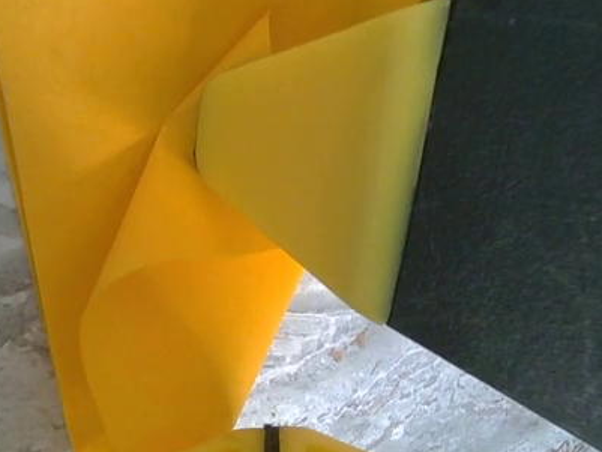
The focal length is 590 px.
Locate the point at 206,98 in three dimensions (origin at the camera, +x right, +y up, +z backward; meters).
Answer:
(-0.014, 0.019, -0.086)

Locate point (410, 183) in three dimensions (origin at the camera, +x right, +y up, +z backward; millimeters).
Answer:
(12, 4, -64)

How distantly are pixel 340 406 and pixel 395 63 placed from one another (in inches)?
3.85

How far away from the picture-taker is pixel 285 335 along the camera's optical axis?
0.399ft

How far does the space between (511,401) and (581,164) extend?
167 mm

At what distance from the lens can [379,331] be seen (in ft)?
0.467

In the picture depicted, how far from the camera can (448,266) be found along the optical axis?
0.208 ft

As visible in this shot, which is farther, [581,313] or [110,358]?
[110,358]

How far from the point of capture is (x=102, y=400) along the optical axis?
9.1cm

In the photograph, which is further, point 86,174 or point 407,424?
point 407,424

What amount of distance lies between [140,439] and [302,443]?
3.0 cm

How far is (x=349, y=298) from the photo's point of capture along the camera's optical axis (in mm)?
68

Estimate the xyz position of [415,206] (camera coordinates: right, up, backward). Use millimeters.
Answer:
(12, 2, -65)

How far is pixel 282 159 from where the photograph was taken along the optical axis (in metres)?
0.074

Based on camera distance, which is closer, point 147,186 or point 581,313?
point 581,313

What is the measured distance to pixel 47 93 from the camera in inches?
3.07

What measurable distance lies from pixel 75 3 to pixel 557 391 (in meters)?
0.074

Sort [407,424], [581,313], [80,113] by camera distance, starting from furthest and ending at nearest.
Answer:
1. [407,424]
2. [80,113]
3. [581,313]

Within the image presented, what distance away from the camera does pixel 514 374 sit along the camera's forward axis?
61 mm

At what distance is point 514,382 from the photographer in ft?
0.200

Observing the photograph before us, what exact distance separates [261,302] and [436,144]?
51mm

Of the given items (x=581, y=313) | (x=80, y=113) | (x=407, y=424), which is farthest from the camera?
(x=407, y=424)
